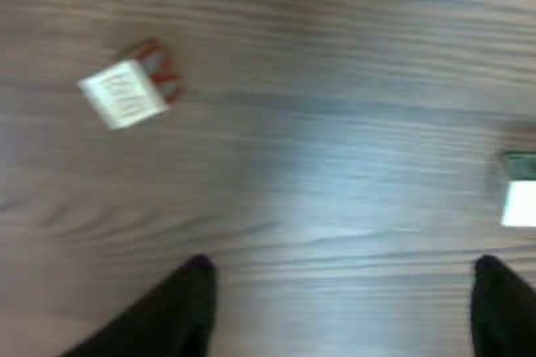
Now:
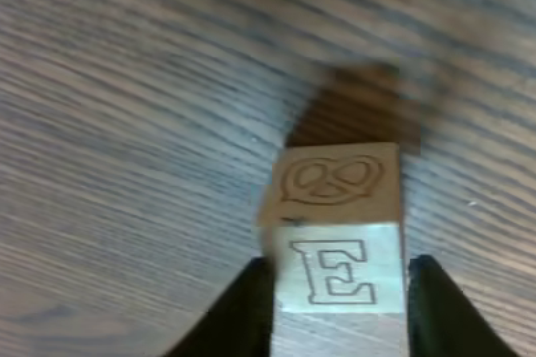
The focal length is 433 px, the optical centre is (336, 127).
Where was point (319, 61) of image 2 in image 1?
[116, 10]
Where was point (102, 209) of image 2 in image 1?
[60, 126]
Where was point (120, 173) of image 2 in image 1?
[61, 101]
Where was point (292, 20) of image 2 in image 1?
out of view
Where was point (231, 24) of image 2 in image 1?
[75, 6]
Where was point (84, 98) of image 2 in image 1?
[32, 64]
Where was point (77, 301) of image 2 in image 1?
[70, 197]
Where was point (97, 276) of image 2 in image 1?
[73, 174]
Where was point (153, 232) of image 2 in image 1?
[88, 133]
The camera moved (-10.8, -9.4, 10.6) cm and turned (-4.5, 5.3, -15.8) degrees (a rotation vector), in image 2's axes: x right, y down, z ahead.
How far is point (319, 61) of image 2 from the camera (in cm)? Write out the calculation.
Same point in image 1: (116, 10)
Lens distortion: small
Without the rotation = (116, 10) rotated by (4.5, -5.3, 15.8) degrees = (105, -101)
Shift in x = 105 − 319 = -214 px
Pixels from centre = 105 − 336 = -231 px
Depth = (focal length × move right − pixels from centre × move ahead) / shift = (433 × (-10.8) − (-231) × 10.6) / (-214) = (-4676.4 − (-2448.6)) / (-214) = -2227.8 / (-214) = 10.4 cm
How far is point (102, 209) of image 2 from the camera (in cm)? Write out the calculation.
Same point in image 1: (60, 126)
Lens distortion: small
Without the rotation = (60, 126) rotated by (4.5, -5.3, 15.8) degrees = (14, 4)
Shift in y = 4 − 209 = -205 px
Pixels from centre = 4 − 127 = -123 px
Depth = (focal length × move down − pixels from centre × move ahead) / shift = (433 × (-9.4) − (-123) × 10.6) / (-205) = (-4070.2 − (-1303.8)) / (-205) = -2766.4 / (-205) = 13.5 cm
